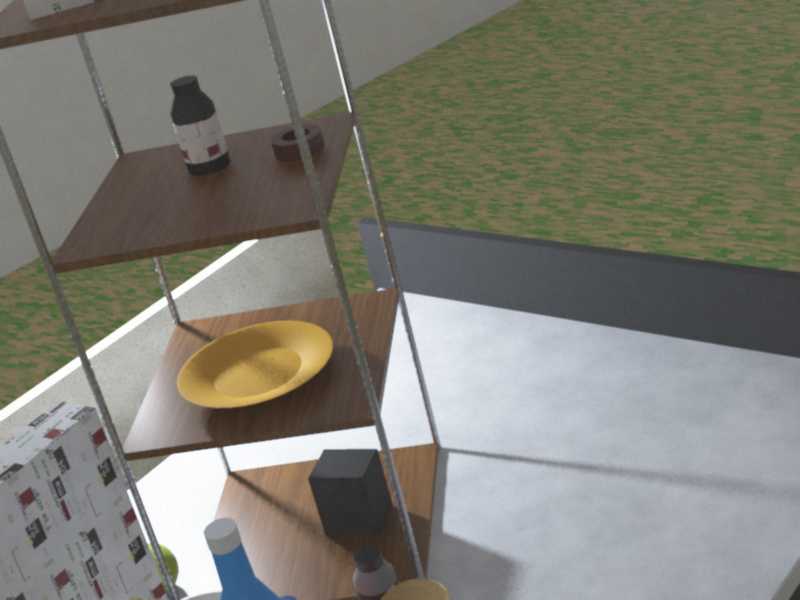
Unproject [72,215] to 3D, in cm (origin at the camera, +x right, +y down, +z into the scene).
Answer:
(-114.8, -29.6, 483.1)

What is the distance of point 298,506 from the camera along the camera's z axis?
1.722m

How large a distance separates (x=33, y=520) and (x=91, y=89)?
11.788ft

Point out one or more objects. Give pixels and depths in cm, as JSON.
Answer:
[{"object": "plate", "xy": [254, 364], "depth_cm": 157.5}]

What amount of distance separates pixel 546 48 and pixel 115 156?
1789 mm

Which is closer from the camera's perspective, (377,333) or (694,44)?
(377,333)

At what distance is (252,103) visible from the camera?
526.9 cm

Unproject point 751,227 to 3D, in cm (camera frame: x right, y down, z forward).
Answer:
(97.6, -20.1, 382.7)

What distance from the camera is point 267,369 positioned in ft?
5.111

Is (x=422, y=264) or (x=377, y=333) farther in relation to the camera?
(x=422, y=264)

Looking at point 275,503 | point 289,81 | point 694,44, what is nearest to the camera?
point 289,81

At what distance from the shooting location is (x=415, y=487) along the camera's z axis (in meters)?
1.703

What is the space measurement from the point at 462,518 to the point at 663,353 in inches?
15.95

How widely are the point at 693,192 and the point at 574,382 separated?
237.4cm

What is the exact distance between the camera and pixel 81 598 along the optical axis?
1453mm

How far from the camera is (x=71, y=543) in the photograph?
1.434m

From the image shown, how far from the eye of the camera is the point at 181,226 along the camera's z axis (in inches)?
54.39

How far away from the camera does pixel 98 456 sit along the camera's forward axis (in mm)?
1454
